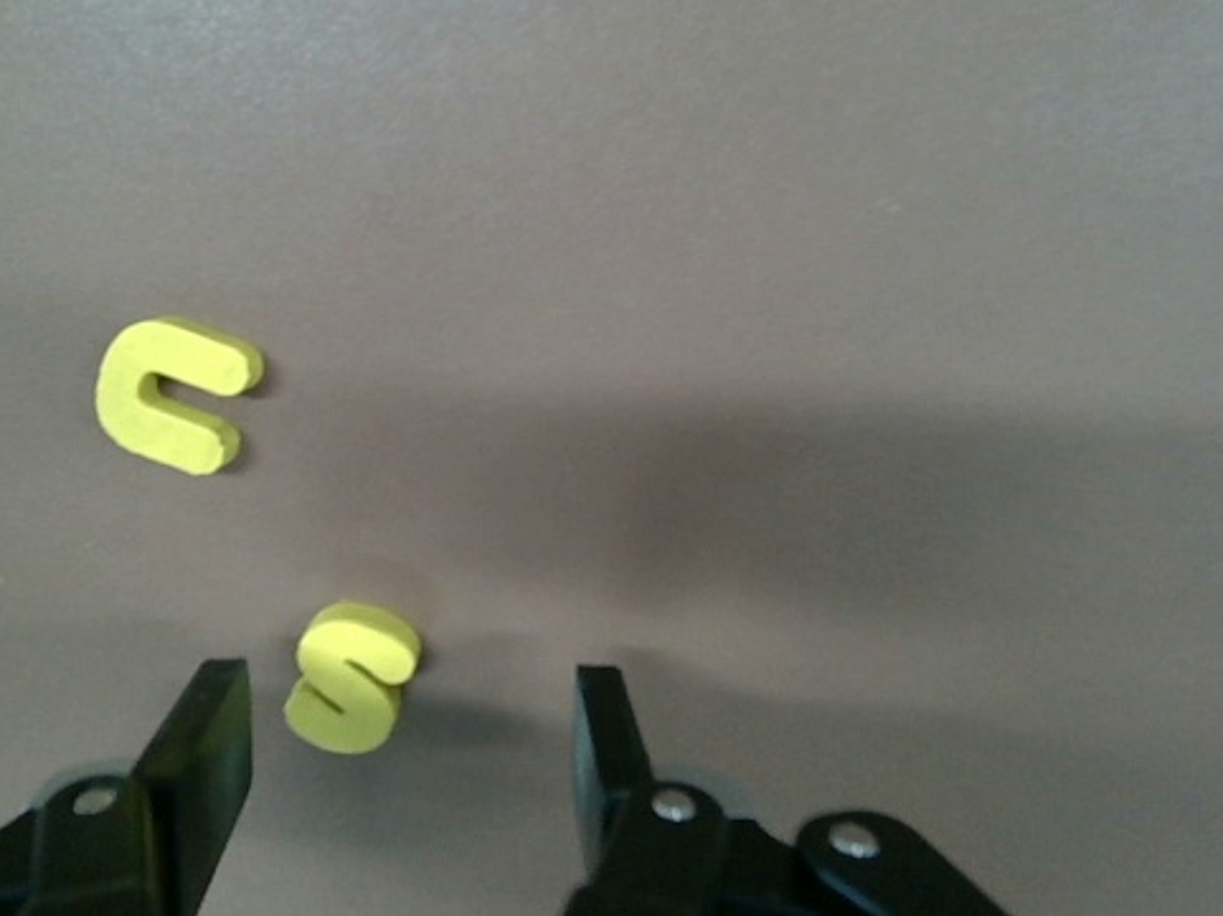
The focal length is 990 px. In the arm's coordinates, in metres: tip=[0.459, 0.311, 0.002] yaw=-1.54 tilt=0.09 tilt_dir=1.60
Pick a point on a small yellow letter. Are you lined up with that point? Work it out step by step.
Small yellow letter: pixel (359, 648)
Where the gripper would land: (425, 686)
Error right in the picture ≈ -0.010 m
Error up in the picture ≈ 0.010 m
Picture right, in the arm's axes = (cos(yaw), sin(yaw)) = (cos(-1.54), sin(-1.54)) = (0.031, -1.000)
Picture up, in the arm's axes = (-sin(yaw), cos(yaw)) = (1.000, 0.031)
Move = error right * picture right + error up * picture up = -0.010 * (0.031, -1.000) + 0.010 * (1.000, 0.031) = (0.010, 0.010) m
Target = tip + move = (0.459, 0.311) + (0.010, 0.010) = (0.469, 0.321) m
Distance to move = sqrt(0.010^2 + 0.010^2) = 0.014 m
Lined up (within 0.02 m)? 0.014 < 0.02, so yes
